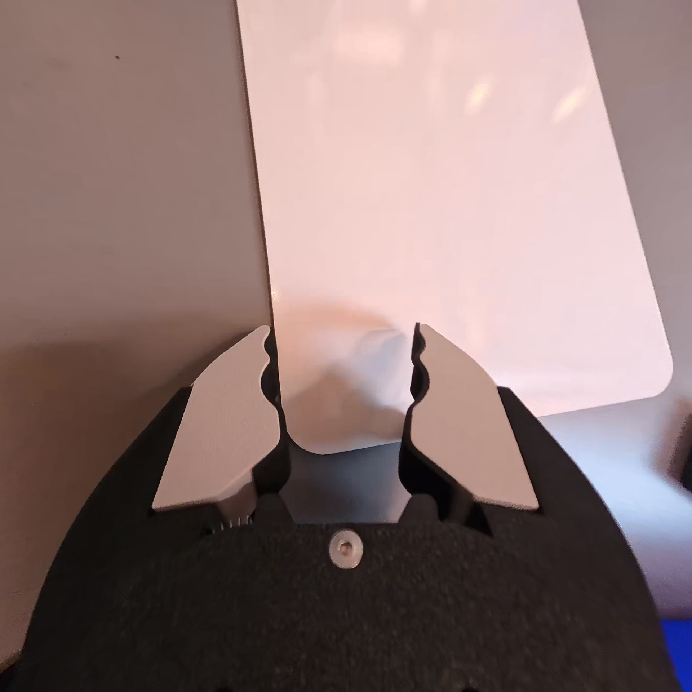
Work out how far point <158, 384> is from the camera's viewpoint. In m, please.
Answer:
0.135 metres
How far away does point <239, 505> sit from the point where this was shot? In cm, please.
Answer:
6.5 centimetres
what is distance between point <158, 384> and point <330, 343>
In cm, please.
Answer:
8.3 centimetres
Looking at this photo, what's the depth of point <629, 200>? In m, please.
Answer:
0.189 metres
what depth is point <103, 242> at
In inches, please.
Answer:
5.5 inches
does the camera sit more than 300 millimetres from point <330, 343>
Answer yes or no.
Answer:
no
